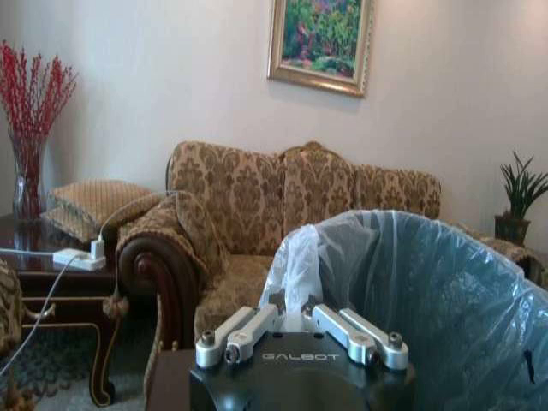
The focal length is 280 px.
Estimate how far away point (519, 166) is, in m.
2.656
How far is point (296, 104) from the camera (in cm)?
210.7
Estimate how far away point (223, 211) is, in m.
1.718
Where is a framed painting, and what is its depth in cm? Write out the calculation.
Location: (320, 38)
Edge pixels: (271, 40), (369, 48)
Size in the image = sqrt((369 - 271)^2 + (48 - 40)^2) = 98 px
Physical size ≈ 77.6 cm
Distance = focal length * physical size / size in the image = 280 * 77.6 / 98 = 221.7 cm
